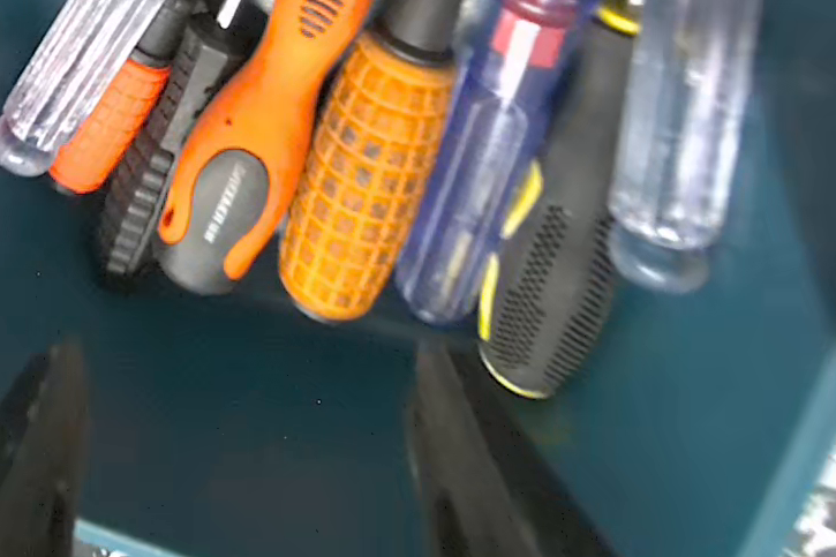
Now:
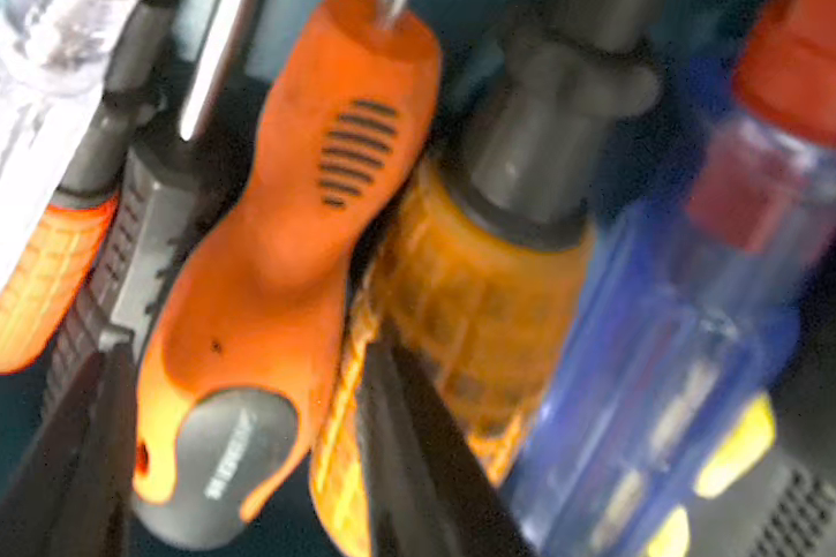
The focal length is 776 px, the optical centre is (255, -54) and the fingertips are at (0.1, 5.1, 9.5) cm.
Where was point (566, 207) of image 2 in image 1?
[438, 43]
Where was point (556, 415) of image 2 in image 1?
[429, 188]
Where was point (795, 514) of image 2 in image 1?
[549, 229]
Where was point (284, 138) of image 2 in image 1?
[280, 9]
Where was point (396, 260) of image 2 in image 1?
[343, 93]
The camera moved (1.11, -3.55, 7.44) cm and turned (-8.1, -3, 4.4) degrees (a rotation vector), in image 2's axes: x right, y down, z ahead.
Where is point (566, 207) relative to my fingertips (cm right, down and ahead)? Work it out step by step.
In image 1: (438, 43)
Lens distortion: small
Without the rotation = (438, 43) rotated by (8.1, 3, -4.4) degrees = (483, -83)
Parallax in y = -83 − 207 = -290 px
Pixels from centre = -83 − (-54) = -29 px
Depth = (focal length × move down − pixels from centre × move ahead) / parallax = (776 × (-3.55) − (-29) × 7.44) / (-290) = (-2754.8 − (-215.76)) / (-290) = -2539.04 / (-290) = 8.8 cm
Right of the camera ≈ 3.5 cm
Down from the camera ≈ 2.7 cm
From the fingertips = (right, down, depth) − fingertips = (3.5, 2.7, 8.8) − (0.1, 5.1, 9.5) = (3.4, -2.4, -0.7) cm
Between the fingers? no
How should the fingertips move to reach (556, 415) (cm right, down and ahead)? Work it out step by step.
In image 1: (429, 188)
Lens distortion: small
Without the rotation = (429, 188) rotated by (8.1, 3, -4.4) degrees = (480, 59)
Parallax in y = 59 − 415 = -356 px
Pixels from centre = 59 − (-54) = 113 px
Depth = (focal length × move down − pixels from centre × move ahead) / parallax = (776 × (-3.55) − 113 × 7.44) / (-356) = (-2754.8 − 840.72) / (-356) = -3595.52 / (-356) = 10.1 cm
Right of the camera ≈ 3.9 cm
Down from the camera ≈ 5.7 cm
From the fingertips = (right, down, depth) − fingertips = (3.9, 5.7, 10.1) − (0.1, 5.1, 9.5) = (3.8, 0.6, 0.6) cm
Between the fingers? maybe
